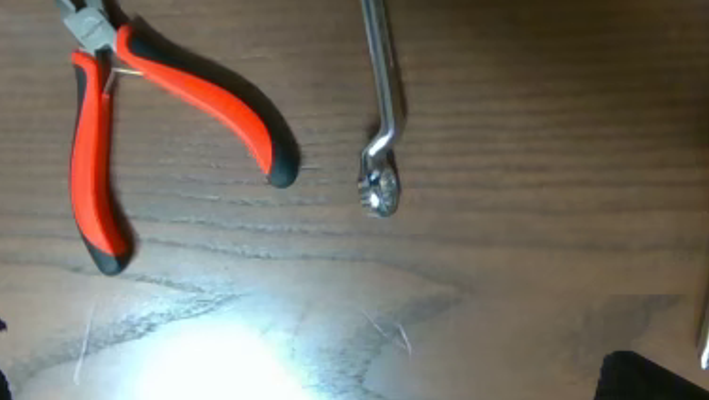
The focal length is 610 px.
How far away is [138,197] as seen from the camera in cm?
22.5

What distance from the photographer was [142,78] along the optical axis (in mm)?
219

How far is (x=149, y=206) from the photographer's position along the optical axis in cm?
22.6

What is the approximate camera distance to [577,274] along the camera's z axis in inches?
9.07

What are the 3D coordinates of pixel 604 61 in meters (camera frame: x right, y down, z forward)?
(0.087, -0.049, 0.221)

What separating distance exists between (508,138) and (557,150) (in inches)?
0.70

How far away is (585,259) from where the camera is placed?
0.23 metres

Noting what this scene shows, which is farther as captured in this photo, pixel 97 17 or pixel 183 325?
pixel 183 325

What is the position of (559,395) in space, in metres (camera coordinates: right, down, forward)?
(0.075, 0.072, 0.236)

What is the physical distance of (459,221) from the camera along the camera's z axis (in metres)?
0.23

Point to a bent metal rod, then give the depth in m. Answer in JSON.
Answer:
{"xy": [372, 31], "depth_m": 0.216}

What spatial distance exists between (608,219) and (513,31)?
0.07 m

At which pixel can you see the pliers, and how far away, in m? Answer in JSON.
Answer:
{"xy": [198, 89], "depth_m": 0.208}

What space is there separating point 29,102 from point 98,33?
42mm

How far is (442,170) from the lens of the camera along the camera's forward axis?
225 millimetres

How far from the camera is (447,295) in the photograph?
0.758ft

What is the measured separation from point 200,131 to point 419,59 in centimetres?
8.4
